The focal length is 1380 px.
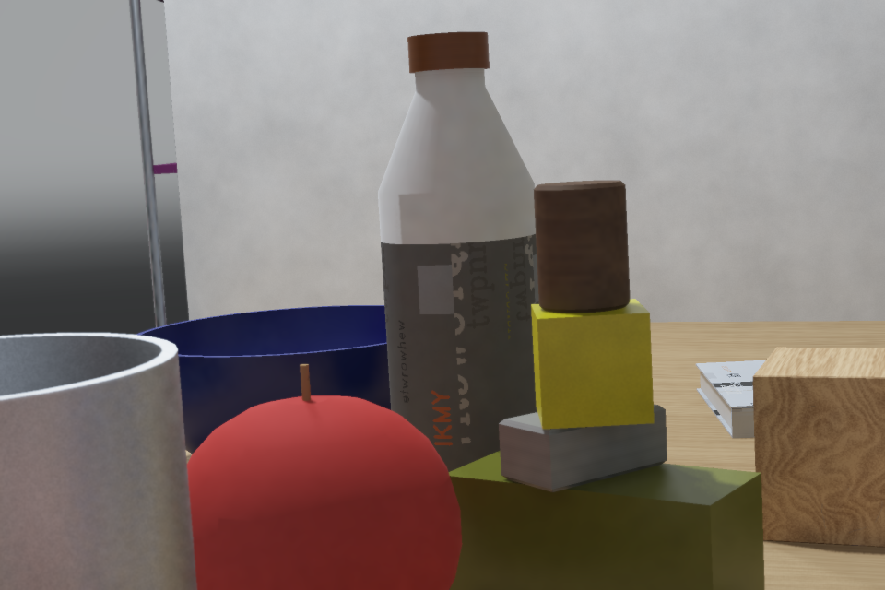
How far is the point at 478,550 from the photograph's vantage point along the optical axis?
1.468 feet

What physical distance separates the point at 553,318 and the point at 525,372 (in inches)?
3.74

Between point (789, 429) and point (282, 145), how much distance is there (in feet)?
2.292

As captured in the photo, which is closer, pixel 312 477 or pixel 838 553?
pixel 312 477

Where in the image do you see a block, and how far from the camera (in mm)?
[578, 451], 426 mm

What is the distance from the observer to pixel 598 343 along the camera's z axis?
417 mm

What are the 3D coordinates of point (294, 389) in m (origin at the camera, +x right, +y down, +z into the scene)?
(-0.061, 0.039, 0.565)

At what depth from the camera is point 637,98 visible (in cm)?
101.1

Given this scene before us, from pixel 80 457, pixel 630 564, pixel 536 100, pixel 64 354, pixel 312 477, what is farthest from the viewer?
pixel 536 100

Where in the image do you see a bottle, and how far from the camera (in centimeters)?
[457,256], 49.4 centimeters

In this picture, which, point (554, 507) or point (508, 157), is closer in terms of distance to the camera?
point (554, 507)

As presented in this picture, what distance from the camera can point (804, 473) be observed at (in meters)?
0.484

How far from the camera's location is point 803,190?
0.980 metres

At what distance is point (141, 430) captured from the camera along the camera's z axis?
0.854 ft

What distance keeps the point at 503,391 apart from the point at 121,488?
26.1 cm

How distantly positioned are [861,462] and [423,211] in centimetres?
17.6

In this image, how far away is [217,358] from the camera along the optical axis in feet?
1.854

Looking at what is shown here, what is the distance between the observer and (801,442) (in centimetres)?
48.3

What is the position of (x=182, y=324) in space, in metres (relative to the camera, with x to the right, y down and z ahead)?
(-0.128, 0.014, 0.679)
